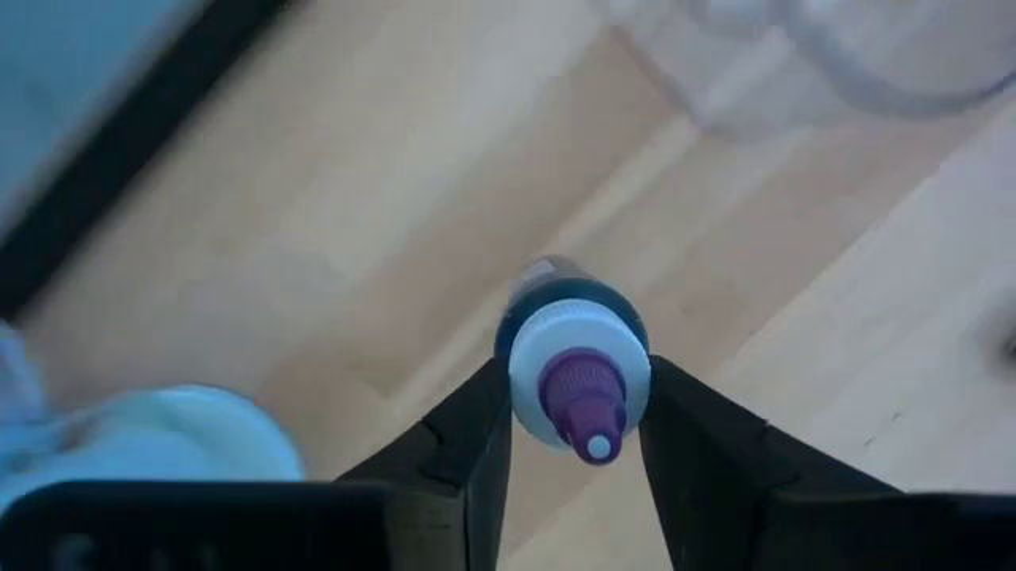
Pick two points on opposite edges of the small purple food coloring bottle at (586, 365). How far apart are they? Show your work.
Real size ≈ 3.4 cm
Endpoints: (500, 323), (647, 396)
Apparent size = √((647 - 500)² + (396 - 323)²) = 164 px
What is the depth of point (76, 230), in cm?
23.1
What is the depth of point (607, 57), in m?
0.22
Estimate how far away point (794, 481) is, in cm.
5.7
